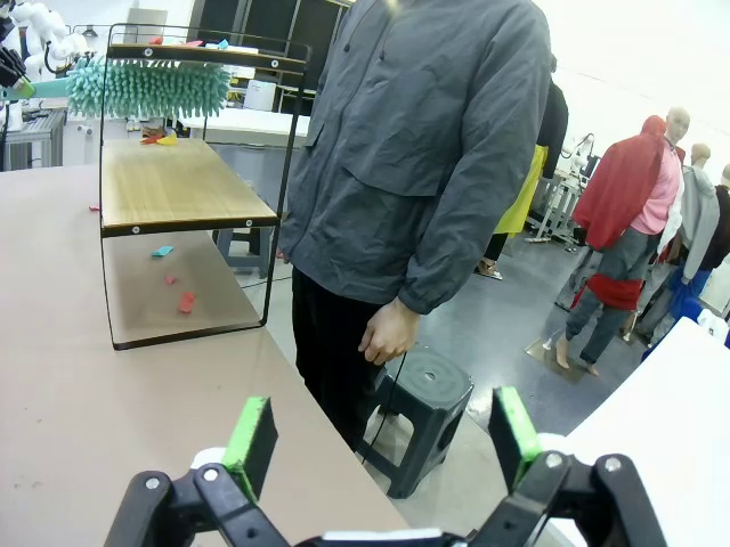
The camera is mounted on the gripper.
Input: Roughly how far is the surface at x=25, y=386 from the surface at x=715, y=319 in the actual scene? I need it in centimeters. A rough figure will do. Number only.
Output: 240
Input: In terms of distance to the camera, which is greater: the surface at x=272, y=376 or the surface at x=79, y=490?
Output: surface at x=272, y=376
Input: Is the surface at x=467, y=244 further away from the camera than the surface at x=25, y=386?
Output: Yes.
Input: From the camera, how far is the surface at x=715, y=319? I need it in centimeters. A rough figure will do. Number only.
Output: 149
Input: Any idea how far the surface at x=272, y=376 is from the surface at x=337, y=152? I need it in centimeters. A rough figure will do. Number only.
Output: 38
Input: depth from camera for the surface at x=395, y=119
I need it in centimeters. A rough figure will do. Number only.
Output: 57
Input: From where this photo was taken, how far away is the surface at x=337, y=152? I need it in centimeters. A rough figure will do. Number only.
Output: 65
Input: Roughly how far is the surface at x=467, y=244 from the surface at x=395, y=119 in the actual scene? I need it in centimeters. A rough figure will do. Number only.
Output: 21
